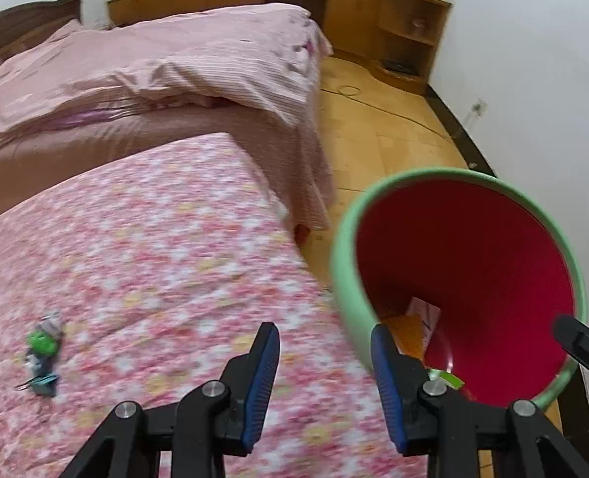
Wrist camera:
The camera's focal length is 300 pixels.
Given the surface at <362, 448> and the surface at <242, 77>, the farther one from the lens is the surface at <242, 77>.
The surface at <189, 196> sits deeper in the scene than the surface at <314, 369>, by 3.9 inches.
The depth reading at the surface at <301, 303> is 7.6 inches.
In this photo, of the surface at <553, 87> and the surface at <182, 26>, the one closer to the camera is the surface at <553, 87>.
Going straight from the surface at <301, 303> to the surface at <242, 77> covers 21.2 inches.
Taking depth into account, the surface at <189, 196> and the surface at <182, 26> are 59.4 inches apart.
